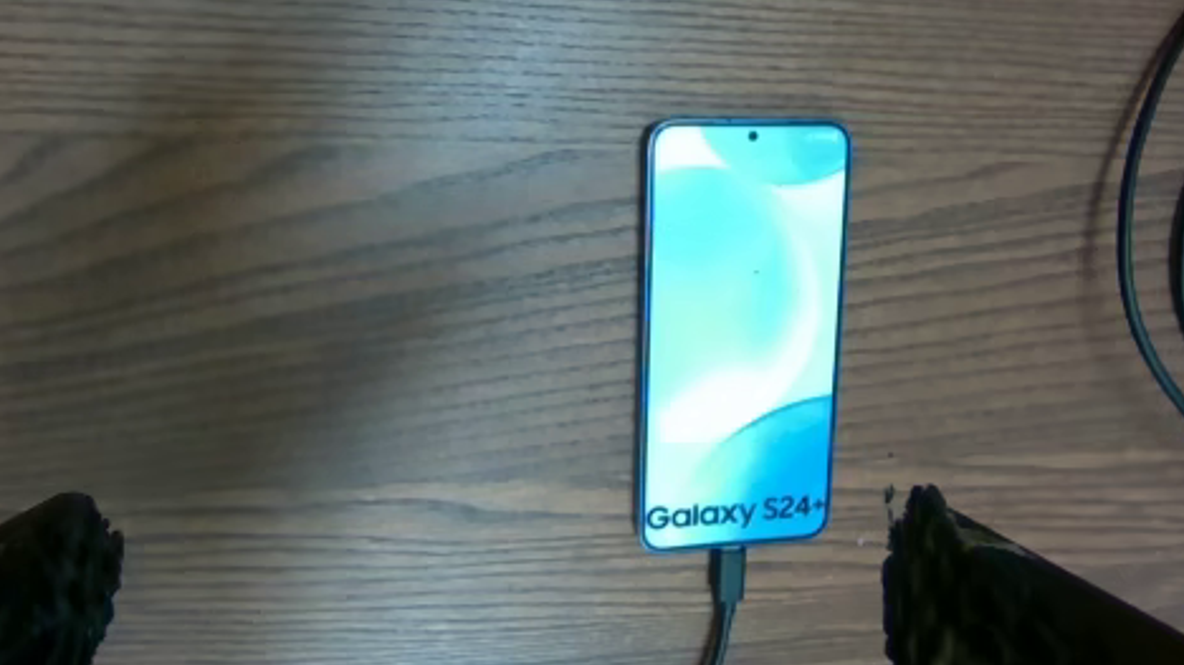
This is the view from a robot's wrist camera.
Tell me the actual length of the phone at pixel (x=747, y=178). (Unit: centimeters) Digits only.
16
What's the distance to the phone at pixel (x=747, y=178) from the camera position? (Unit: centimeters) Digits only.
29
